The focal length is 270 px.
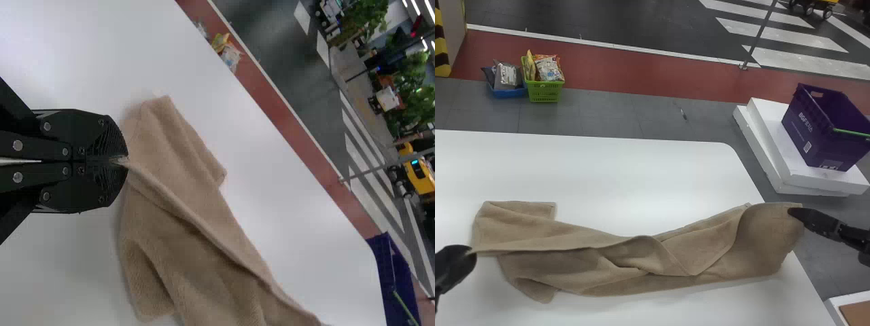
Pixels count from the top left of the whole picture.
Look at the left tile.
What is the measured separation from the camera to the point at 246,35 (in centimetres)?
307.7

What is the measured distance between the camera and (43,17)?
272 mm

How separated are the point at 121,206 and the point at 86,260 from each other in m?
0.06

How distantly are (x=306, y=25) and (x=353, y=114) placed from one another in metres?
2.38

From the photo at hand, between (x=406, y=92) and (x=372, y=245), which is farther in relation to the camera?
(x=406, y=92)

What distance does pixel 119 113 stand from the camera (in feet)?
0.96

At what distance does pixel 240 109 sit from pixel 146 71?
7.68 inches

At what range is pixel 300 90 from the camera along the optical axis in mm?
3744

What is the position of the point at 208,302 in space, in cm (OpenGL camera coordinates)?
(-0.9, -14.9, -27.8)

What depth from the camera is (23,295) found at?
17.2cm

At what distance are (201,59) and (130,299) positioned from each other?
0.38 m

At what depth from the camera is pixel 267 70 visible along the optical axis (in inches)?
122.50

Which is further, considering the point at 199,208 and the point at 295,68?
the point at 295,68

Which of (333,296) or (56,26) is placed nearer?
(56,26)

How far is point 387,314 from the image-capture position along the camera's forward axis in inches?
65.30

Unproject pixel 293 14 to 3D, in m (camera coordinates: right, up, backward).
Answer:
(1.642, 3.118, -5.653)

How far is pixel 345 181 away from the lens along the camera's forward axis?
11.668ft
